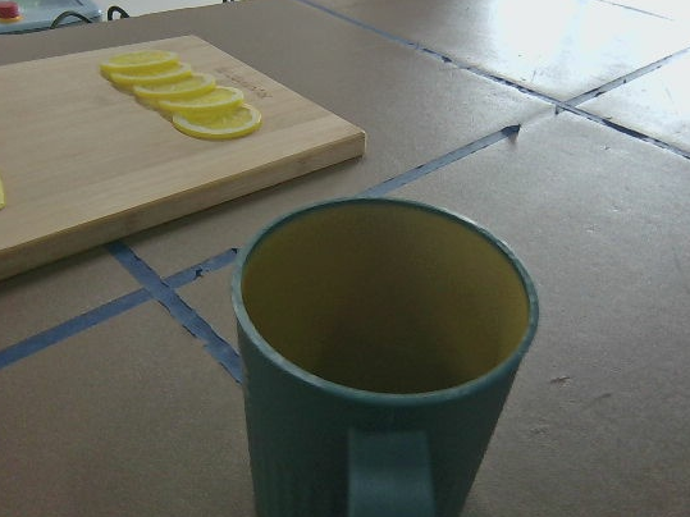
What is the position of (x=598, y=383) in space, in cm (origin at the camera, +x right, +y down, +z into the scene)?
(11.4, 5.6, 26.5)

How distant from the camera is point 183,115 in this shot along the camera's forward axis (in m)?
0.405

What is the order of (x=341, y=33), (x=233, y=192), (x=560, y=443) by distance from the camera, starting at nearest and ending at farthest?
1. (x=560, y=443)
2. (x=233, y=192)
3. (x=341, y=33)

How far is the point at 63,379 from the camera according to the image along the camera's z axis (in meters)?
0.247

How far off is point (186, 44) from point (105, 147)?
199 mm

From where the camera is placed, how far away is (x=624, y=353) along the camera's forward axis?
28.1cm

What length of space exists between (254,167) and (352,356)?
0.178m

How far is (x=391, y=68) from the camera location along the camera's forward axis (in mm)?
566

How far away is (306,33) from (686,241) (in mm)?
428

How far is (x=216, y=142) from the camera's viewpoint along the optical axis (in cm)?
38.6

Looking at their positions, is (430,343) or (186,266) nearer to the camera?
(430,343)

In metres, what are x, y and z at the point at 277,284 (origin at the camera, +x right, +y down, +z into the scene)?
(-0.021, 0.008, 0.188)

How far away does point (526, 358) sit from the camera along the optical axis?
27.4 centimetres

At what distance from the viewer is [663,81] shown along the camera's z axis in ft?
1.955

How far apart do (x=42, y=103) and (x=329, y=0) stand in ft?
1.414

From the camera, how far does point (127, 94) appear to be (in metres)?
0.435

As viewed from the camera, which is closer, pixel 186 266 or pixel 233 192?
pixel 186 266

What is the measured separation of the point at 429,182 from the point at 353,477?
0.294m

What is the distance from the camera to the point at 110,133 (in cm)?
38.5

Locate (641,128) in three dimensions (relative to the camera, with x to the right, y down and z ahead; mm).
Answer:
(250, -110, 497)

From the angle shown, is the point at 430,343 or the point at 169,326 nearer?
the point at 430,343

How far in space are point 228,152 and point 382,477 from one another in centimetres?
28.7

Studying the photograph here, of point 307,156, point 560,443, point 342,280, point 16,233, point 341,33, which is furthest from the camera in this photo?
point 341,33
